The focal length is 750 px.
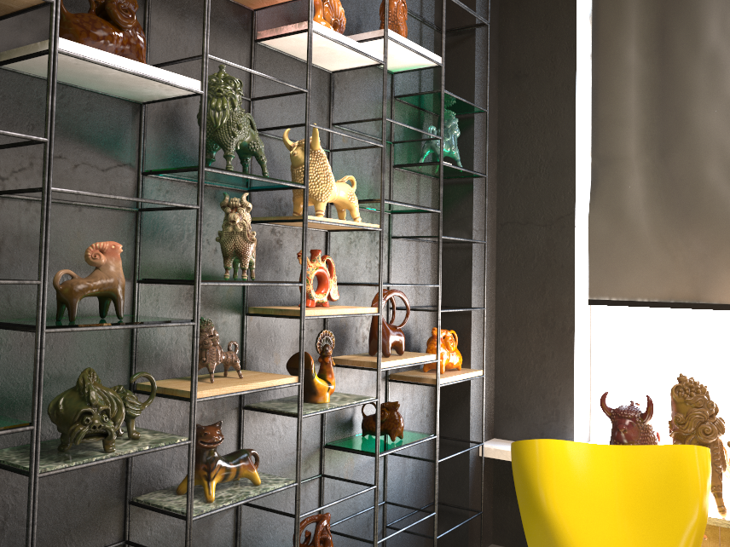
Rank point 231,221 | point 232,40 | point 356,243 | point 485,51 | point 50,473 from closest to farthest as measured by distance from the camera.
point 50,473 → point 231,221 → point 232,40 → point 356,243 → point 485,51

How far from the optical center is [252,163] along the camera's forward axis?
108 inches

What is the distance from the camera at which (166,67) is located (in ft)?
7.88

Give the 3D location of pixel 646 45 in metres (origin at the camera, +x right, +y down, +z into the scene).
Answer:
(1.41, -1.14, 3.75)

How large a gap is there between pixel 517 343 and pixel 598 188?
0.92 m

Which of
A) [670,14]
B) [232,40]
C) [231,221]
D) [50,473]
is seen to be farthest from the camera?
[670,14]

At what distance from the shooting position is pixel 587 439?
410 cm

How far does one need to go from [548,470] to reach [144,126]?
1.71m

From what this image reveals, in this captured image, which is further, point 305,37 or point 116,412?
point 305,37

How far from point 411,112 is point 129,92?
1820mm

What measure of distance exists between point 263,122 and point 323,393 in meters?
1.04

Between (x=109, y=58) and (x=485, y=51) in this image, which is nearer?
(x=109, y=58)

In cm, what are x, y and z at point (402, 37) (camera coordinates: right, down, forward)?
(16, -100, 313)

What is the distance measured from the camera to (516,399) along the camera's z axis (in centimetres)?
408

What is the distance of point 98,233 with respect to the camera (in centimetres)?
220

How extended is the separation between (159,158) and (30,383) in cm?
80

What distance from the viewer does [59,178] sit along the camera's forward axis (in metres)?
2.09

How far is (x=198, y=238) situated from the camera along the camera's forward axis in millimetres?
2170

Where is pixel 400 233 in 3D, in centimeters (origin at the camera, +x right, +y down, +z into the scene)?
(17, -19, 366)

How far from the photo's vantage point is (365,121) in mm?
3068

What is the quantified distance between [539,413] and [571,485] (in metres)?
1.52

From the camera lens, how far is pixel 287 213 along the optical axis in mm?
2934

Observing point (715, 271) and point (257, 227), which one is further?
point (715, 271)
